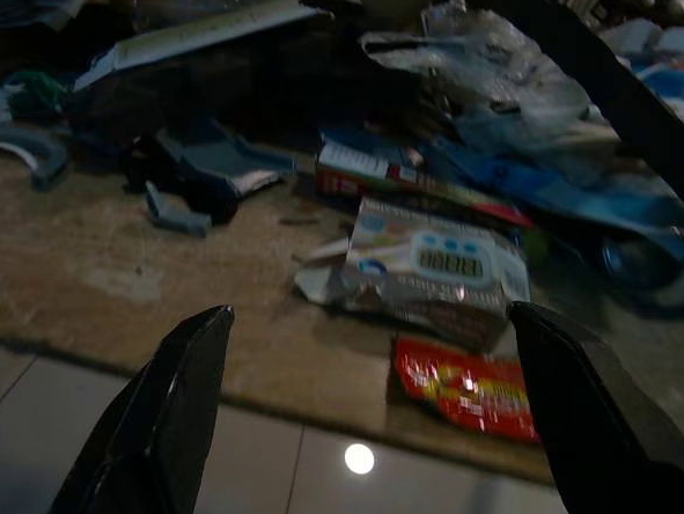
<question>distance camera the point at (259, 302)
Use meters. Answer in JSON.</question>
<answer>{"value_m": 0.192}</answer>
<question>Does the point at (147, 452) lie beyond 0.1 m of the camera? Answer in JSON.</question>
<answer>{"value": false}</answer>
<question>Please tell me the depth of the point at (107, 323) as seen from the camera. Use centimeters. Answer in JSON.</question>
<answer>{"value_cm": 17.3}</answer>
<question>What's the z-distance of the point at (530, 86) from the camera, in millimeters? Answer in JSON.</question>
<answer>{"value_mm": 265}</answer>
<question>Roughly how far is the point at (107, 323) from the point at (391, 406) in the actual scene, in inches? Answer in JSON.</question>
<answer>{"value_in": 4.2}</answer>
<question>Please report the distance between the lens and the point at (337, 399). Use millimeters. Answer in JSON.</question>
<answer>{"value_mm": 164}</answer>
